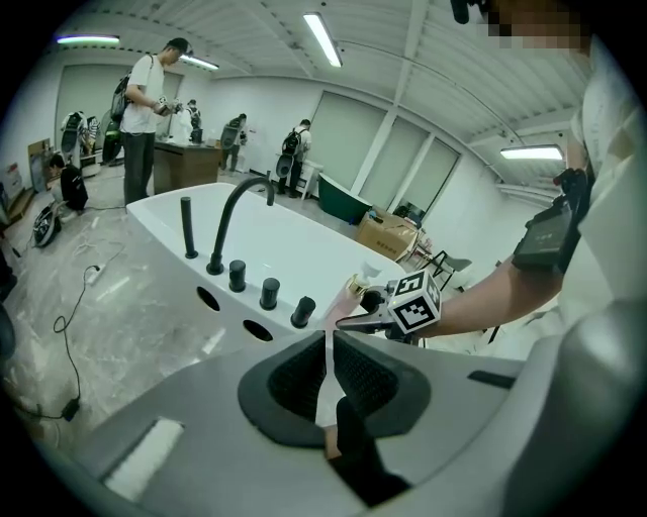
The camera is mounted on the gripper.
What's the camera's distance to point (453, 318), in cm? Roughly is fine. Format: JSON Answer: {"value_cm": 22}
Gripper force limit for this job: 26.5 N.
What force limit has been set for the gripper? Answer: 26.5 N
Determine whether point (380, 178) is located at a distance greater than 220 cm from the camera. Format: JSON Answer: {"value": true}
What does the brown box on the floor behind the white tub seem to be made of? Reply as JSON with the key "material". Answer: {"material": "cardboard"}
Camera-to-point (457, 239) range, in cm? Roughly is fine. Format: JSON Answer: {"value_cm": 318}
Do you think the bottle at (352, 298) or point (201, 327) is closer to the camera? Format: JSON Answer: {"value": "bottle at (352, 298)"}
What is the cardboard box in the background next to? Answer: The cardboard box is next to a dark green tub.
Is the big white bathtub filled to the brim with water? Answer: No, it isn't.
